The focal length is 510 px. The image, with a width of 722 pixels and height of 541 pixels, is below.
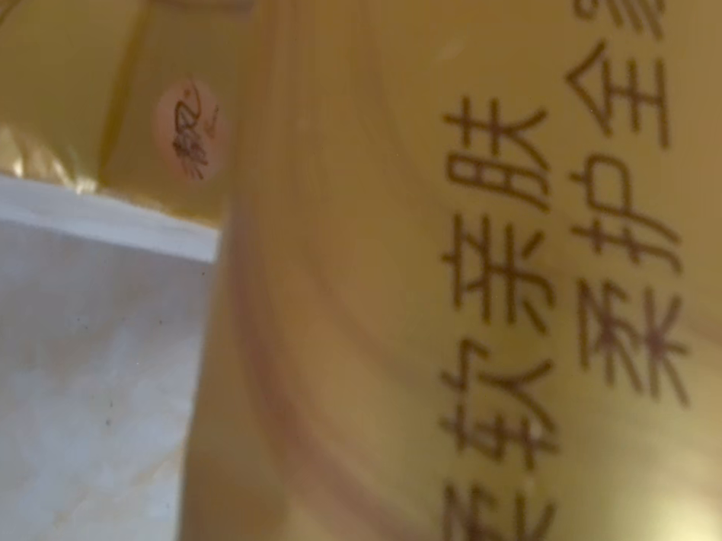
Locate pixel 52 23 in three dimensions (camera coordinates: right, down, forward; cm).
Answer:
(-6.3, -5.1, 12.8)

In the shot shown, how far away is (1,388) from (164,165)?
0.211 m

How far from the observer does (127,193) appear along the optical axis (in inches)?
5.25

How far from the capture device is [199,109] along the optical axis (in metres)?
0.146

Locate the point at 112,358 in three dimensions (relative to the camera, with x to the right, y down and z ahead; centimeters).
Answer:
(-10.8, 3.6, 28.6)

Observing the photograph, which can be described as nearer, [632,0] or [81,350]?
[632,0]

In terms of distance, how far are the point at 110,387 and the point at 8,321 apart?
2.45 inches

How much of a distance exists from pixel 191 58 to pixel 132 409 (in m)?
0.184

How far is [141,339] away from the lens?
11.12 inches

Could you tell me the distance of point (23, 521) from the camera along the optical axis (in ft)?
0.957

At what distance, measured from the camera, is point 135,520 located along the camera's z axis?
0.274m

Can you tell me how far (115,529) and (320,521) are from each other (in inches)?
10.19

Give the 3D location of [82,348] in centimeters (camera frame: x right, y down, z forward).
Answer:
(-12.2, 3.1, 29.2)

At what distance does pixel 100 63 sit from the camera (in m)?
0.129

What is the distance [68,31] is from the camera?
5.05 inches

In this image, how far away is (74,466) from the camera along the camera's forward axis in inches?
11.29

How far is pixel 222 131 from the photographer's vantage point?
0.507 feet

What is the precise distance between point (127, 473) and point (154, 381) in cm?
3.8

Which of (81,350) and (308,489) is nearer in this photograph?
(308,489)

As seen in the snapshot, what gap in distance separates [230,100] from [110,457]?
188 mm
